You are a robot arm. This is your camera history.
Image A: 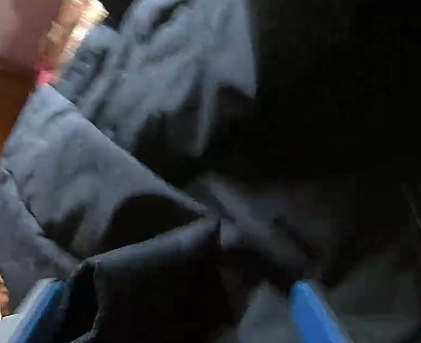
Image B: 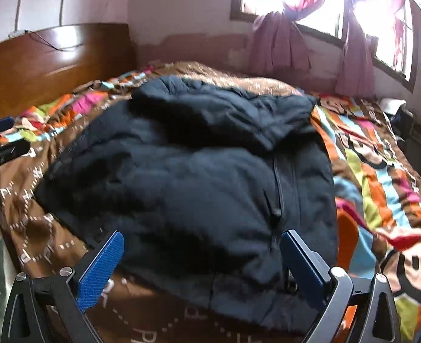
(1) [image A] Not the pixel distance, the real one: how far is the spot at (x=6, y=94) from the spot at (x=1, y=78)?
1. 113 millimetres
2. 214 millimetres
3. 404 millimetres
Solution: 1
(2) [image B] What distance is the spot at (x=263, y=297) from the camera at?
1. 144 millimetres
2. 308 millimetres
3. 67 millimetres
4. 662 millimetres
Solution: 1
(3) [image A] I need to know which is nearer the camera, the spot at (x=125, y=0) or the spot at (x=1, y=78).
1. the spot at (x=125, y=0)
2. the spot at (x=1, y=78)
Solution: 1
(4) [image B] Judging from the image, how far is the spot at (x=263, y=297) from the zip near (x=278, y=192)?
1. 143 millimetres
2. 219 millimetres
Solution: 1
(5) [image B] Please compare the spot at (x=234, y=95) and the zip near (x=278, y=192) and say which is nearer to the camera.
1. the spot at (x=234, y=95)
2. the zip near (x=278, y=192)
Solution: 2
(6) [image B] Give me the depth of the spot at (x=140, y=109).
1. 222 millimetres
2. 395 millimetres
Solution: 2
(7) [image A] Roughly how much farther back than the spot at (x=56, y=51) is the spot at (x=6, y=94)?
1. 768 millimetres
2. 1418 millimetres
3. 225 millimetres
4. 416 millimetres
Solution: 4
